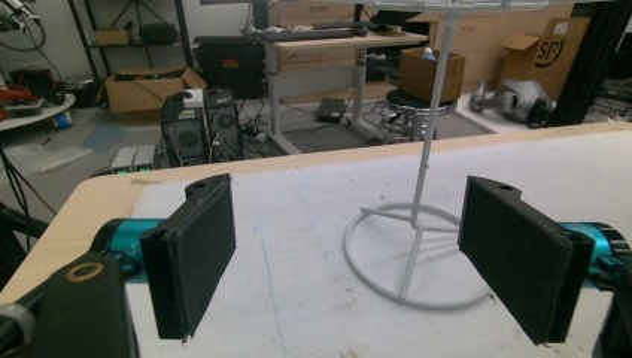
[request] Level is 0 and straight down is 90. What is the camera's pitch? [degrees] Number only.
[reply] 31
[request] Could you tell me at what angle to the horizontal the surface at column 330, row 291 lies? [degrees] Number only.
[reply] 0
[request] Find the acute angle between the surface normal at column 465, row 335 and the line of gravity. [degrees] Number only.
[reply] 1
